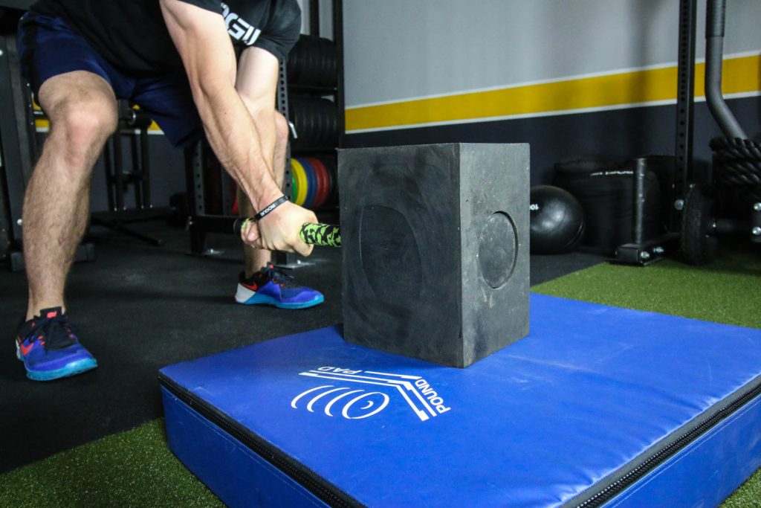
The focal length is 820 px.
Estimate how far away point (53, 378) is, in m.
1.70
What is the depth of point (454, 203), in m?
1.34
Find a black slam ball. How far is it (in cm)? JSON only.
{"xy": [555, 220], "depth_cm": 294.2}
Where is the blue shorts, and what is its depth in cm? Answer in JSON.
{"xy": [79, 55], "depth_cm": 181.6}
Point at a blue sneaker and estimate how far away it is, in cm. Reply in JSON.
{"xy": [275, 290], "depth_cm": 223.6}
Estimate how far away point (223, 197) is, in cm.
345.6
